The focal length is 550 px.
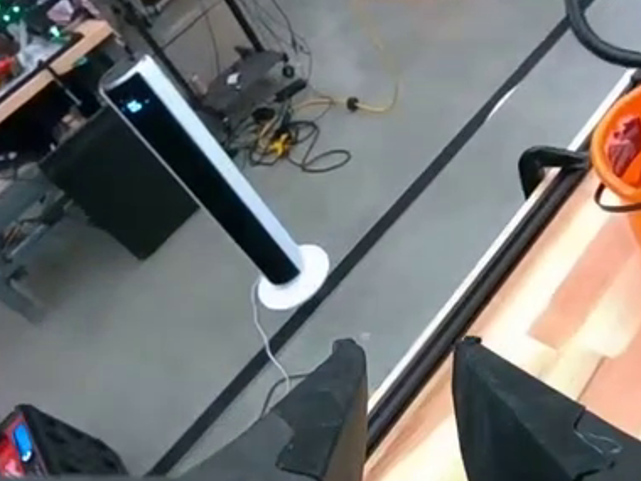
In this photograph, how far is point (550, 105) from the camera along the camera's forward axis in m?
2.043

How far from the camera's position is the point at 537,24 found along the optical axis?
97.09 inches

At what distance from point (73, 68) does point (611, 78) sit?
2.225 meters

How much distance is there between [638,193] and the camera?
0.389 m

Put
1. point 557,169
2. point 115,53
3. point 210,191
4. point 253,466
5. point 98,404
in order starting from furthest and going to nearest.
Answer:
point 115,53
point 98,404
point 210,191
point 557,169
point 253,466

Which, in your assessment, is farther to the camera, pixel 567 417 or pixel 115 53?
pixel 115 53

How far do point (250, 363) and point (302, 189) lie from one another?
88.8 centimetres

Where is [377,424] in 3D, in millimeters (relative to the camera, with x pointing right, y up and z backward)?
(54, -176, -512)

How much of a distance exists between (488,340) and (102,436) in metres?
1.909

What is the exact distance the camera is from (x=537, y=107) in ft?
6.807

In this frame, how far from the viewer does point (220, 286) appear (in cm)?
231.2

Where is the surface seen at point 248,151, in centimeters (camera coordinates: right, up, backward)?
(-37.5, 47.2, -297.3)

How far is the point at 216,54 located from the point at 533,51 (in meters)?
2.158

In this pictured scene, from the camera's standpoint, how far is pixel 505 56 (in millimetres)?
2412

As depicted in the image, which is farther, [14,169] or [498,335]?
[14,169]

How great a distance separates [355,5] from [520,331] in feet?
11.490

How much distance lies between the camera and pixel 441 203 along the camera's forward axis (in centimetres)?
198.3

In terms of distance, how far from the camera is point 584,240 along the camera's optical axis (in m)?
0.549

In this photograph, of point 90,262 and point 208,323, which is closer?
point 208,323

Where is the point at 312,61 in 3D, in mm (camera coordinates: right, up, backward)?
(-39, 1077, -3368)

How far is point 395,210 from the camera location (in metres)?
2.082

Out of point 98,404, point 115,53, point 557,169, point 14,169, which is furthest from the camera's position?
point 14,169

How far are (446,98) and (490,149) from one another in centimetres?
47.9
